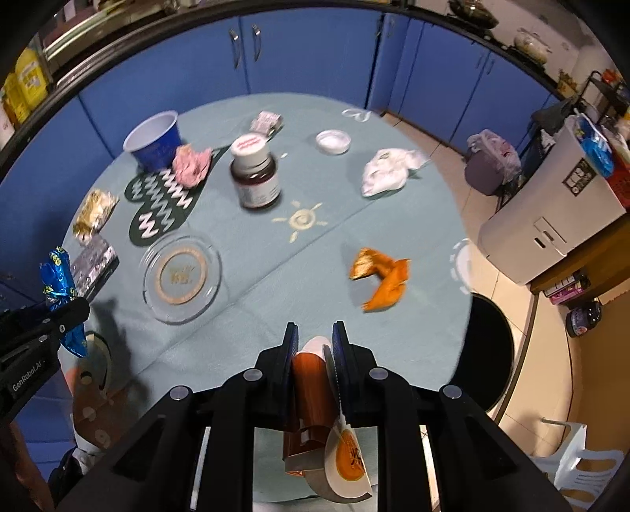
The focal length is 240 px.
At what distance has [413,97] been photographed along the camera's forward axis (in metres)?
1.128

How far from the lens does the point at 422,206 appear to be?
243 mm

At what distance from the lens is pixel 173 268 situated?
0.205m

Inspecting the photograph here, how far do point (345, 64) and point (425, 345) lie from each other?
100.3 centimetres

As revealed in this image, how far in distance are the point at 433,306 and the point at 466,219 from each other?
1070mm

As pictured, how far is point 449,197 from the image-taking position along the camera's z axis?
0.831ft

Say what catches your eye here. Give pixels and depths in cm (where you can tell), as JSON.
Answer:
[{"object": "pink crumpled paper", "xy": [191, 166], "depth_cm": 23.5}, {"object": "white crumpled tissue", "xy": [388, 169], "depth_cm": 23.8}, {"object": "glass ashtray", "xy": [181, 274]}, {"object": "small white dish", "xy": [333, 142], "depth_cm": 27.0}, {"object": "silver foil packet", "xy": [93, 264]}, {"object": "dark stool", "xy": [492, 347], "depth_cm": 36.3}]

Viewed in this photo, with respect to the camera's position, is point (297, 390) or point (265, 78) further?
point (265, 78)

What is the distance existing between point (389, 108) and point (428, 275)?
1576mm

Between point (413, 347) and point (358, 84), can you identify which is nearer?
point (413, 347)

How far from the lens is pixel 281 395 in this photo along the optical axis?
0.239 feet

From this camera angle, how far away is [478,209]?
1.051 metres

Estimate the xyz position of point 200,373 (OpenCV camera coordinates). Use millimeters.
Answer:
(-93, 86, 167)

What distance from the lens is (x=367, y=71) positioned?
0.837 m

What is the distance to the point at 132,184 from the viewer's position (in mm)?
256

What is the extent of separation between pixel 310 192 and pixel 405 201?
10.3cm

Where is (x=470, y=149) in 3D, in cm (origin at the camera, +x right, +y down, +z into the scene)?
(95.1, -72.0, 112.9)

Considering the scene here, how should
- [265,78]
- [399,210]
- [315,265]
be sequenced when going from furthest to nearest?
[265,78]
[399,210]
[315,265]
